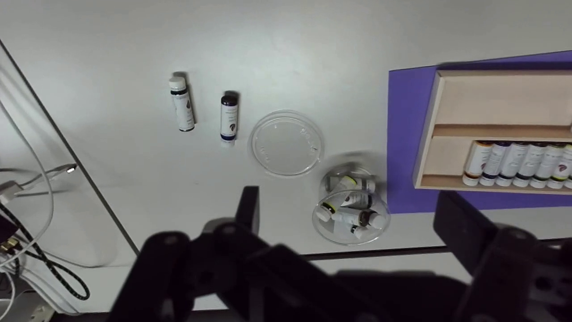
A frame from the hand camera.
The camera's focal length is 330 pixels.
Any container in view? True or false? True
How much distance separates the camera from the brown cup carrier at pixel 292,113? I don't see any brown cup carrier in this image.
